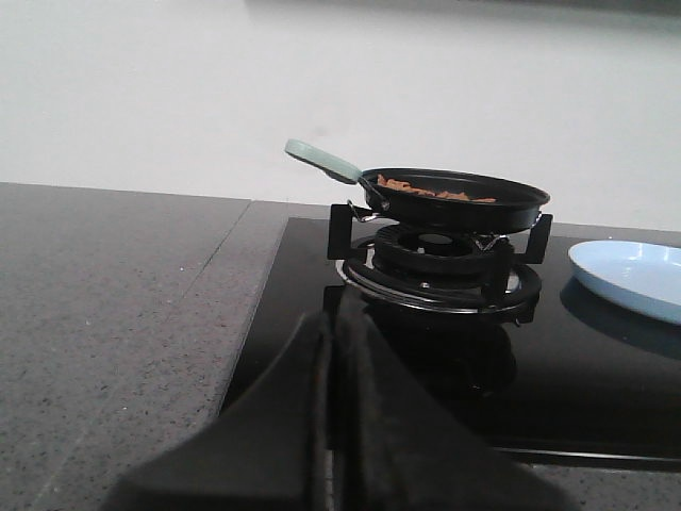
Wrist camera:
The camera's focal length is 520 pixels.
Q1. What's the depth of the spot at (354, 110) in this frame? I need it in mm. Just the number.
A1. 705

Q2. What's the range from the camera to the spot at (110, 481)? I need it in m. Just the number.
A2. 0.222

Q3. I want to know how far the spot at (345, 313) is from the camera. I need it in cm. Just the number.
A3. 39.3

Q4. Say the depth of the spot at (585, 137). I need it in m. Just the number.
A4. 0.725

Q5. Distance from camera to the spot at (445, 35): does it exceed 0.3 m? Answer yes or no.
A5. yes

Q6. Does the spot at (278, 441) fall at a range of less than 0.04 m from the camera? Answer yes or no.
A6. no

